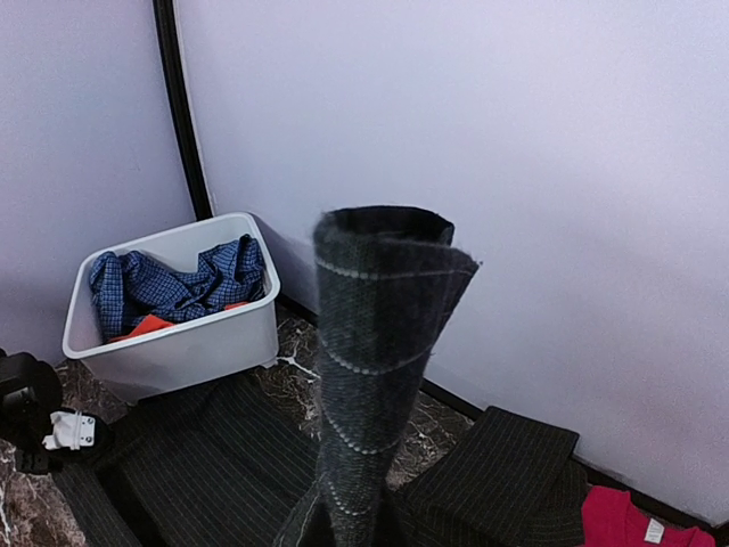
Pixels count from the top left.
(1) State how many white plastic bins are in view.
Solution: One bin
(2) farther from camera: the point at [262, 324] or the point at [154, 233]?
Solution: The point at [154, 233].
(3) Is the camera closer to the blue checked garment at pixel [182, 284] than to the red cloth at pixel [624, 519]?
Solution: No.
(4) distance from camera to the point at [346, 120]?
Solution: Approx. 18.5 inches.
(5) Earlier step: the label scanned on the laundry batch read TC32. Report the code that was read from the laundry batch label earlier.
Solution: The laundry batch label read TC32.
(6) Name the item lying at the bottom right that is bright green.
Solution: It's pinkish red, not green; it looks like a garment.
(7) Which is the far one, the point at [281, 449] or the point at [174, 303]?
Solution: The point at [174, 303].
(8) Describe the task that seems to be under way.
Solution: The robot seems to be sorting or tidying clothes and cloths, with some placed in a bin.
